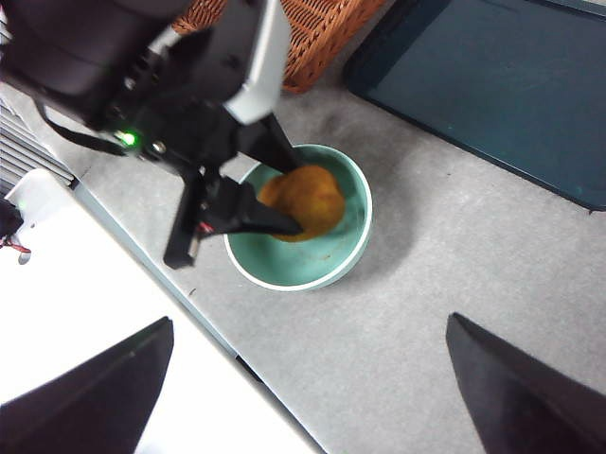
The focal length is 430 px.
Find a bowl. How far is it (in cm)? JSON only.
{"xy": [352, 253], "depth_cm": 29.0}
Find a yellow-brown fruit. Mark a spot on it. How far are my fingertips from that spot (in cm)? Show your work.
Where the fingertips would meet: at (313, 328), depth ≈ 12.3 cm
Yellow-brown fruit: at (308, 203), depth ≈ 30.1 cm
Forward = object depth − fingertip depth = 30.1 − 12.3 = 17.8 cm
Right of the fingertips ≈ -0.3 cm
Down from the fingertips ≈ -4.5 cm
Distance = √(forward² + right² + down²) = √(17.8² + (-0.3)² + (-4.5)²) = 18.4 cm
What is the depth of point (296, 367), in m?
0.337
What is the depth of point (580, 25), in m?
0.359
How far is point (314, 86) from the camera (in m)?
0.435
